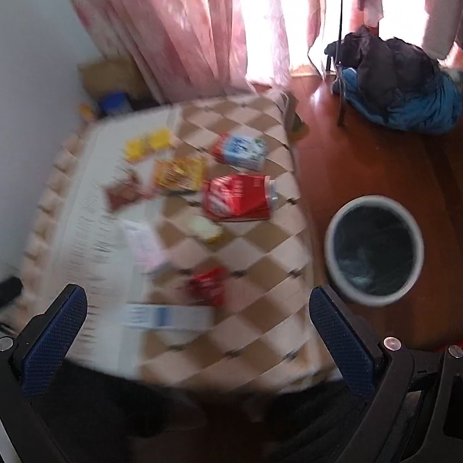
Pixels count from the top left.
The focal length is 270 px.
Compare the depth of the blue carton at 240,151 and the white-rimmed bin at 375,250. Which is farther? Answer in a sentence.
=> I'd go with the white-rimmed bin.
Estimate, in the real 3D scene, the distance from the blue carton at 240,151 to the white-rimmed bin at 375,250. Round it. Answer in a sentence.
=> I get 20 in.
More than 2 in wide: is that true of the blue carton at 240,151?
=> Yep.
